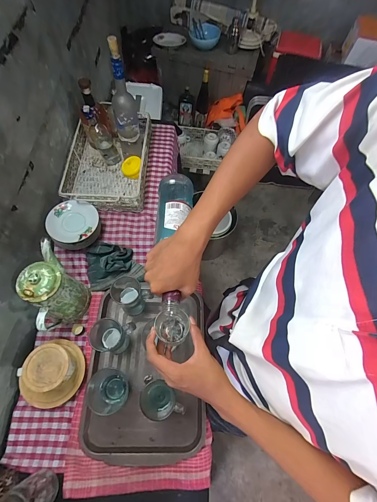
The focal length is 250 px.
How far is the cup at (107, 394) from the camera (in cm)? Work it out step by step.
Edges: (107, 367), (107, 415)
Physical size: about 11.8 cm
Apparent size = 415 - 367 = 48 px
Depth = focal length * physical size / apparent size = 250 * 11.8 / 48 = 61.5 cm
